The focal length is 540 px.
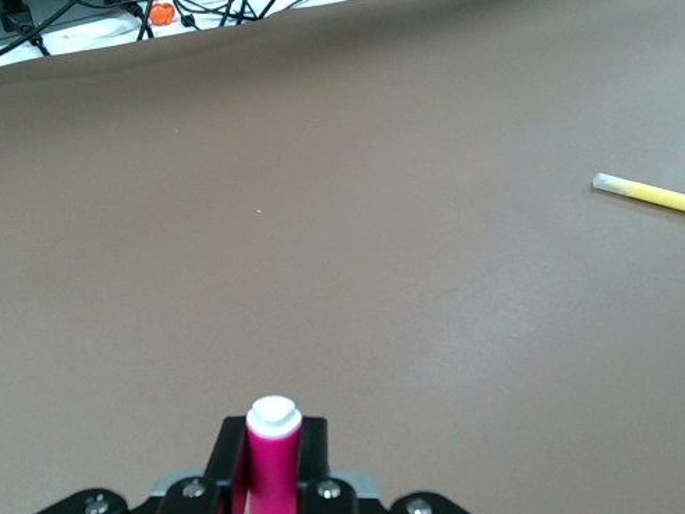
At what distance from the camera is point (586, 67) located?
0.723 metres

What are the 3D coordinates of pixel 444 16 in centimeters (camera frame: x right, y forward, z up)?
(14.4, 76.8, 34.2)

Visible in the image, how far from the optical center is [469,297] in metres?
0.442

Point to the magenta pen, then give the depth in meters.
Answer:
[273,491], 0.144 meters

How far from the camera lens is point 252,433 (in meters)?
0.141

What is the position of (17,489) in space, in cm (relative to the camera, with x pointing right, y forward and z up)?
(-18.8, 29.8, -13.4)

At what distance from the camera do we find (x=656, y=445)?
0.380m

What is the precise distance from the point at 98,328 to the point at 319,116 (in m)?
0.320

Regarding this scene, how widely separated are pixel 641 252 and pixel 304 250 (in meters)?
0.309

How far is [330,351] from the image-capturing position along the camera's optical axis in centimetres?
38.9

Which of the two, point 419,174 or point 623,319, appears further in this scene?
point 419,174

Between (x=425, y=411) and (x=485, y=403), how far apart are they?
0.147ft

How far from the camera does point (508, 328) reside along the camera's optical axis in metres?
0.427

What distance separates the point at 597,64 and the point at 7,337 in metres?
0.752

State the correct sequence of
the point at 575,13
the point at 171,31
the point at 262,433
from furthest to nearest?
the point at 575,13 → the point at 171,31 → the point at 262,433

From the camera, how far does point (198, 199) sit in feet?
1.536

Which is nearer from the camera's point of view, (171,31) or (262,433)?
(262,433)

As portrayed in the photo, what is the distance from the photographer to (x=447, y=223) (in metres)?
0.493
